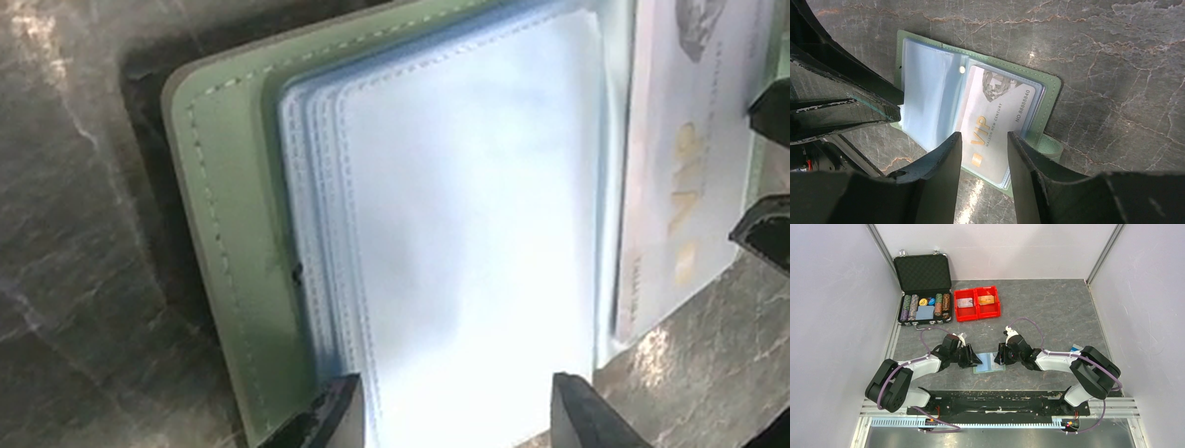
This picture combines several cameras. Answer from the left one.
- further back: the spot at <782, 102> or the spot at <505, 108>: The spot at <782, 102>.
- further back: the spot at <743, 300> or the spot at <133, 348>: The spot at <743, 300>.
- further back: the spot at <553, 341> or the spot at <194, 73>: The spot at <553, 341>.
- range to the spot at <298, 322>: 13.7 cm.
